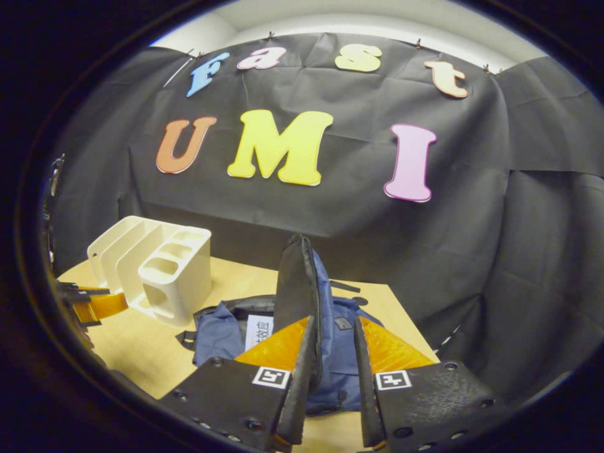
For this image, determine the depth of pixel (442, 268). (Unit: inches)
24.0
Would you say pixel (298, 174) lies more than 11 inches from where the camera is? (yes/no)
Yes
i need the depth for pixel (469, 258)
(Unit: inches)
21.9
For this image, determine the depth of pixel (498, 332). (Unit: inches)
14.3
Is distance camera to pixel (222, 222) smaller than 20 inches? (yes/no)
No
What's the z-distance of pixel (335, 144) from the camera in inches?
25.8
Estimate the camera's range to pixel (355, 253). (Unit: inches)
27.2
